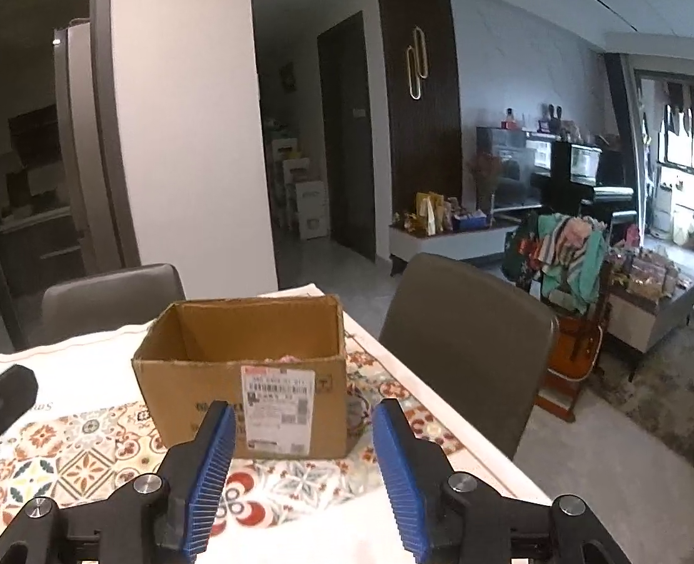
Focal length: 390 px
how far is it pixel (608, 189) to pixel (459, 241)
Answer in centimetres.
around 203.3 centimetres
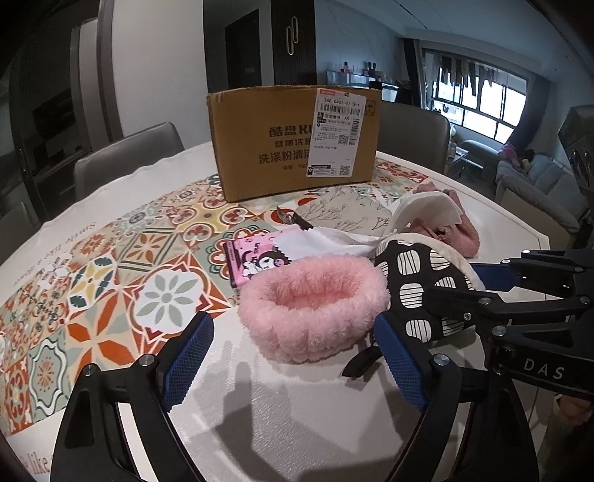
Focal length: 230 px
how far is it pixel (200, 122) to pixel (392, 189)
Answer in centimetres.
around 139.8 centimetres
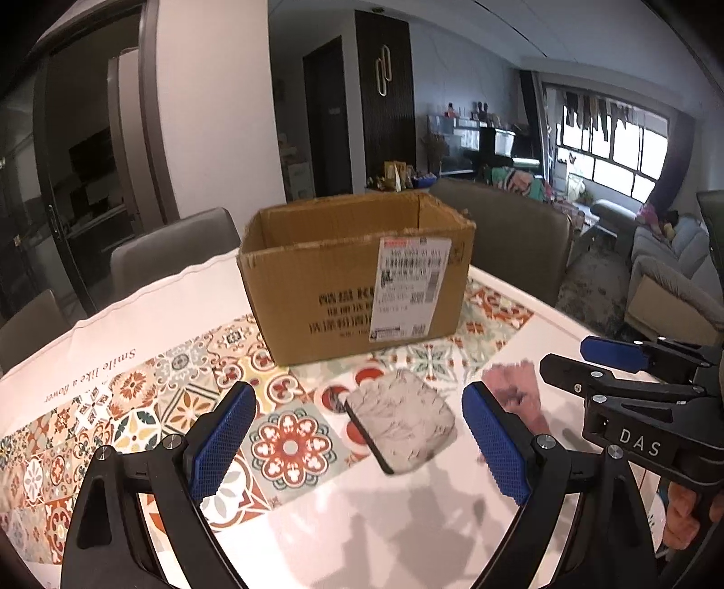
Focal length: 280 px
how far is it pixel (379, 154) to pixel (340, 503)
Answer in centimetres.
around 281.8 centimetres
